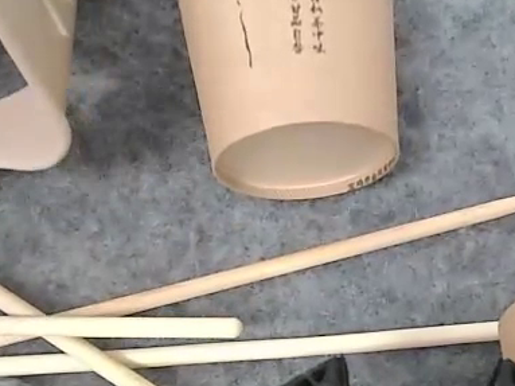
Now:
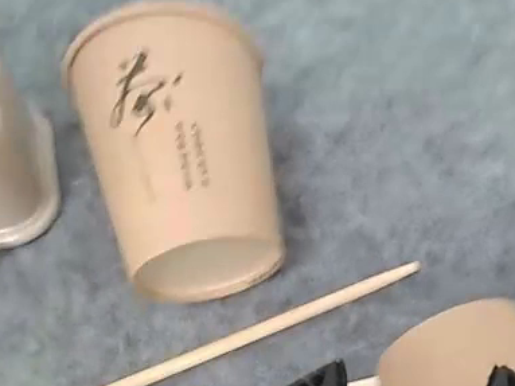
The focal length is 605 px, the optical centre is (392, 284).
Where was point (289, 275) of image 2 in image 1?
[395, 183]
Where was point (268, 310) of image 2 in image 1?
[366, 222]
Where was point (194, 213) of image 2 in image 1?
[302, 85]
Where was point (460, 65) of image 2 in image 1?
out of view
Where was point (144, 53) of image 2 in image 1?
out of view
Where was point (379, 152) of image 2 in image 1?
out of view
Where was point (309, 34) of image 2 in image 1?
out of view
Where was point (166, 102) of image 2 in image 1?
out of view
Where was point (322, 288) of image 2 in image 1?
[432, 205]
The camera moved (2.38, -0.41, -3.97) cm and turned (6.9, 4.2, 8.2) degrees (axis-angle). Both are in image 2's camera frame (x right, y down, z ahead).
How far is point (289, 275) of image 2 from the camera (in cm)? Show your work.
Match in image 1: (395, 183)
Lens distortion: small
Without the rotation = (395, 183) rotated by (-6.9, -4.2, -8.2) degrees = (342, 260)
Disparity in x = 342 - 289 = 53 px
Pixels from centre = 342 - 392 = -50 px
Depth = (focal length * move right - pixels from centre * move ahead) / disparity = (605 * 2.38 - (-50) * (-3.97)) / 53 = (1439.9 - 198.5) / 53 = 1241.4 / 53 = 23.4 cm
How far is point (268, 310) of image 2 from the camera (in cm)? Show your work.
Match in image 1: (366, 222)
Lens distortion: small
Without the rotation = (366, 222) rotated by (-6.9, -4.2, -8.2) degrees = (318, 302)
Disparity in x = 318 - 268 = 50 px
Pixels from centre = 318 - 392 = -74 px
Depth = (focal length * move right - pixels from centre * move ahead) / disparity = (605 * 2.38 - (-74) * (-3.97)) / 50 = (1439.9 - 293.78) / 50 = 1146.12 / 50 = 22.9 cm
